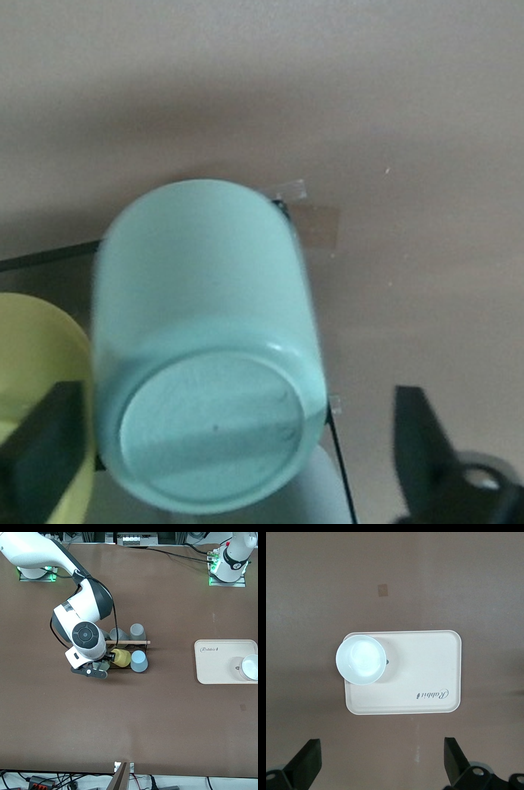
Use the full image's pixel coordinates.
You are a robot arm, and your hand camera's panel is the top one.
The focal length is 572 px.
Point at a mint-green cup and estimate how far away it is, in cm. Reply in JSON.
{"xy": [206, 348], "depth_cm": 14.0}
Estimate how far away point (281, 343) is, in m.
0.144
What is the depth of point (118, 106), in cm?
26.8
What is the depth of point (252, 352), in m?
0.142
